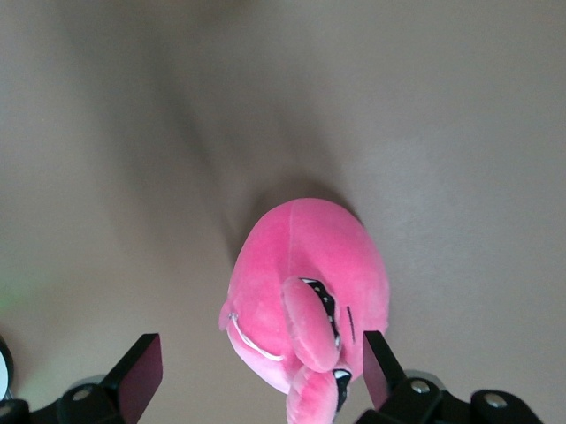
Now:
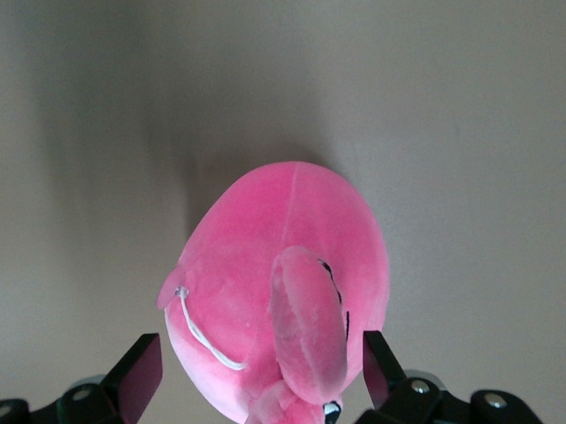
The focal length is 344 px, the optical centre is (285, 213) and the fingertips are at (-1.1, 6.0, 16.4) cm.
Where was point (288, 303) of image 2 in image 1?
[289, 316]
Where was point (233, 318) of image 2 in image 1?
[268, 328]
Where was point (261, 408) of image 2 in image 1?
[295, 381]
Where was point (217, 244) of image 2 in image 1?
[248, 279]
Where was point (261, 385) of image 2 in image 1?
[297, 368]
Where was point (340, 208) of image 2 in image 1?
[328, 235]
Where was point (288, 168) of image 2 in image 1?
[286, 211]
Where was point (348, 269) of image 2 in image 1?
[340, 278]
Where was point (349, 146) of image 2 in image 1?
[354, 167]
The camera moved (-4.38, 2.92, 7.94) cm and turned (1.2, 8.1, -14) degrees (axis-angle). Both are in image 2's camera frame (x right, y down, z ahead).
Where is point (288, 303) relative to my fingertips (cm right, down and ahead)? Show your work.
Match in image 1: (289, 316)
Lens distortion: small
Without the rotation = (289, 316) rotated by (-1.2, -8.1, 14) degrees = (214, 317)
Disparity in x = 214 - 288 = -74 px
Pixels from centre = 214 - 285 = -71 px
Depth = (focal length * move right - pixels from centre * move ahead) / disparity = (344 * (-4.38) - (-71) * 7.94) / (-74) = (-1506.72 - (-563.74)) / (-74) = -942.98 / (-74) = 12.7 cm
Right of the camera = (x - centre x) * depth / focal length = (288 - 285) * 12.7 / 344 = 0.1 cm
Down from the camera = (y - centre y) * depth / focal length = (303 - 213) * 12.7 / 344 = 3.3 cm
From the fingertips = (right, down, depth) - fingertips = (0.1, 3.3, 12.7) - (-1.1, 6.0, 16.4) = (1.2, -2.7, -3.7) cm
If I closed now, would that point be between the fingertips? no
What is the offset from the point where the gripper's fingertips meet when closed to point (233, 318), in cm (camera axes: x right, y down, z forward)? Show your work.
Match in image 1: (268, 328)
Lens distortion: small
Without the rotation = (268, 328) rotated by (-1.2, -8.1, 14) degrees = (189, 325)
Disparity in x = 189 - 233 = -44 px
Pixels from centre = 189 - 285 = -96 px
Depth = (focal length * move right - pixels from centre * move ahead) / disparity = (344 * (-4.38) - (-96) * 7.94) / (-44) = (-1506.72 - (-762.24)) / (-44) = -744.48 / (-44) = 16.9 cm
Right of the camera = (x - centre x) * depth / focal length = (233 - 285) * 16.9 / 344 = -2.6 cm
Down from the camera = (y - centre y) * depth / focal length = (318 - 213) * 16.9 / 344 = 5.2 cm
From the fingertips = (right, down, depth) - fingertips = (-2.6, 5.2, 16.9) - (-1.1, 6.0, 16.4) = (-1.5, -0.8, 0.5) cm
If I closed now, would that point be between the fingertips? maybe
